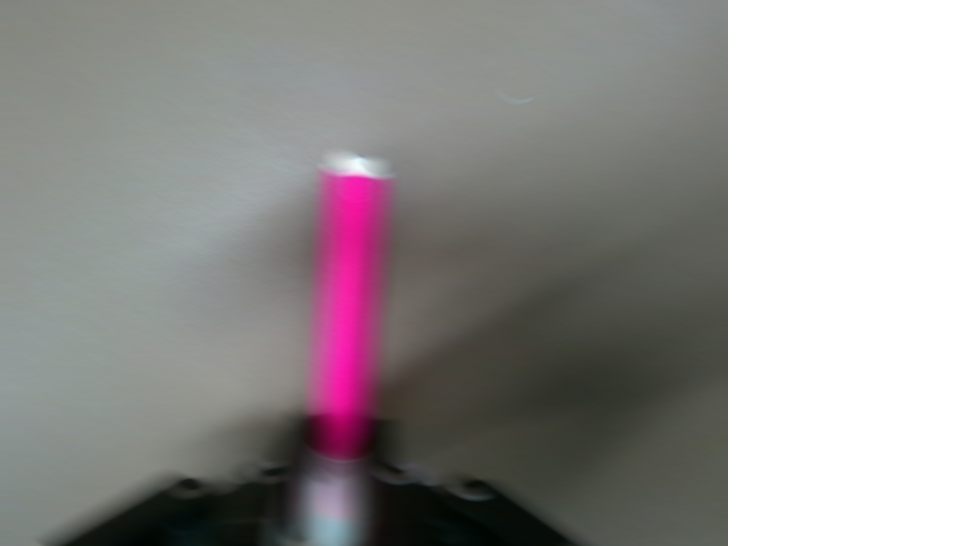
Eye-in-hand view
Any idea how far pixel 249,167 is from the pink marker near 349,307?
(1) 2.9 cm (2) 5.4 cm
(2)
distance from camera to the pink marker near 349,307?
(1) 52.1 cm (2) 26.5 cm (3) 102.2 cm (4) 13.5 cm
(4)
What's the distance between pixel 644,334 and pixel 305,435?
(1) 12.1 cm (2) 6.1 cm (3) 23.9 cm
(1)
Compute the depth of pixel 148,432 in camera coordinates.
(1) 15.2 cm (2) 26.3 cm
(1)
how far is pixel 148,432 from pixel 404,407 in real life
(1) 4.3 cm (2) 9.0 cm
(2)
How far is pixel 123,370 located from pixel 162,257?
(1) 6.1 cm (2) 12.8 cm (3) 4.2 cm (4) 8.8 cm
(3)
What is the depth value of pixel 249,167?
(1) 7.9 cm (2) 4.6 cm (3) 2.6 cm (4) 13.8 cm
(4)
